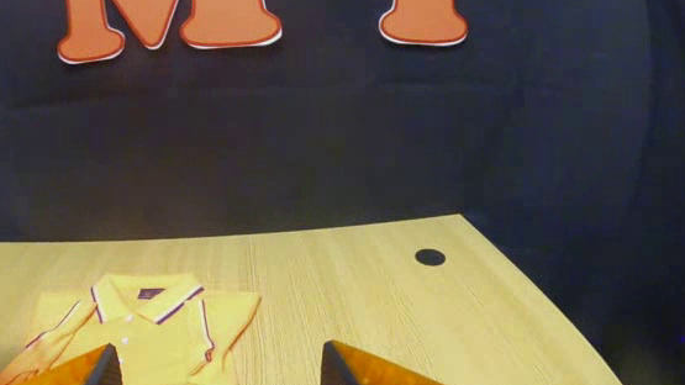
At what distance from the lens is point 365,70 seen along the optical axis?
0.598 m

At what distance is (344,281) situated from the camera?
588 millimetres

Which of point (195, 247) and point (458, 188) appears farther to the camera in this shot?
point (458, 188)

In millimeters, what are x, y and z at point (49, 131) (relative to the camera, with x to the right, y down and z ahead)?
(-479, -120, 520)

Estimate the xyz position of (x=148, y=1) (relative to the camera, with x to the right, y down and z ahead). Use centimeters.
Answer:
(-25.7, -32.0, 46.0)

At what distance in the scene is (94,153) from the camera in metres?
0.562

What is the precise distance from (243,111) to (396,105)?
251 mm

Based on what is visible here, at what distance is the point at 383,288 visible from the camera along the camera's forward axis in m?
0.578

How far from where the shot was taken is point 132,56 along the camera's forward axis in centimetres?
49.9

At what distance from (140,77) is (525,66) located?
2.206 ft

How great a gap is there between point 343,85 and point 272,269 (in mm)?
347

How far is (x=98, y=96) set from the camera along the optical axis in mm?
516

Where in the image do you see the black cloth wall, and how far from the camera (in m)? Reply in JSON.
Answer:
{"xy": [282, 127], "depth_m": 0.620}

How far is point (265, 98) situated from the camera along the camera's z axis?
0.586 meters

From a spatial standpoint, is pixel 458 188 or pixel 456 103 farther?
pixel 458 188

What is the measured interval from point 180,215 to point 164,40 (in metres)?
0.349

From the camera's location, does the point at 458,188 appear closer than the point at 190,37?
No

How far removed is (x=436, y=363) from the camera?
42.7 centimetres
